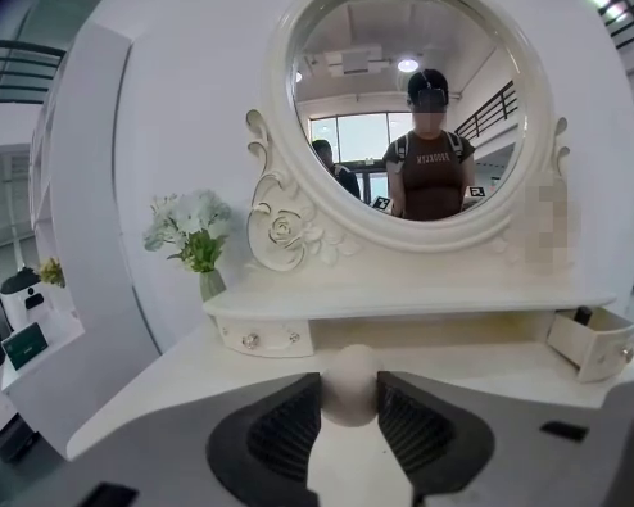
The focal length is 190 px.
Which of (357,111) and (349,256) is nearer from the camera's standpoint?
(349,256)

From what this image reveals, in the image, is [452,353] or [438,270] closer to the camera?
[452,353]

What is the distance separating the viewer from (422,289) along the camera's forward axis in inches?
10.43

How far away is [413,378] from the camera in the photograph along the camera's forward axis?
7.9cm

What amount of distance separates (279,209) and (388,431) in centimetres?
34.0

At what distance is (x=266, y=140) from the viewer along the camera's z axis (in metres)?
0.322

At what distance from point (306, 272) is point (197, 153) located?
1.222 feet

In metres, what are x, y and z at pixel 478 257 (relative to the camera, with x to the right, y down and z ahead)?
(0.285, 0.000, 0.274)

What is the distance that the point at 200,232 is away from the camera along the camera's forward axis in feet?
1.049

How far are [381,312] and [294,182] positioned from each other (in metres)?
0.251

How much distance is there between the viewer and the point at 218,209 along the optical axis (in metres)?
0.363

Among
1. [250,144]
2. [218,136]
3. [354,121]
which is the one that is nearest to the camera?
[250,144]

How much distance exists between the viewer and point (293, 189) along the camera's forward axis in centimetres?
33.3

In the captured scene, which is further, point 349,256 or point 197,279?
point 197,279

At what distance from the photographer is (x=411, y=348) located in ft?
0.830

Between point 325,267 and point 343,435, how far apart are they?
26.3 cm

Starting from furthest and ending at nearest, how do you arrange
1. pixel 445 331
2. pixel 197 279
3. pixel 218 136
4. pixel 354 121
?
pixel 354 121, pixel 197 279, pixel 218 136, pixel 445 331

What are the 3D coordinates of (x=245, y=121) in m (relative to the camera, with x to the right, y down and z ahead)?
(-0.137, -0.246, 0.326)

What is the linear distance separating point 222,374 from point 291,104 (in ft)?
1.466

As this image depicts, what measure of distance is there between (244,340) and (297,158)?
0.304 m

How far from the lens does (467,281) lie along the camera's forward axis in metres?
0.281

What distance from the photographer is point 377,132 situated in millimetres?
3679

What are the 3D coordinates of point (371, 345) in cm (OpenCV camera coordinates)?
(8.4, 14.7, 27.6)
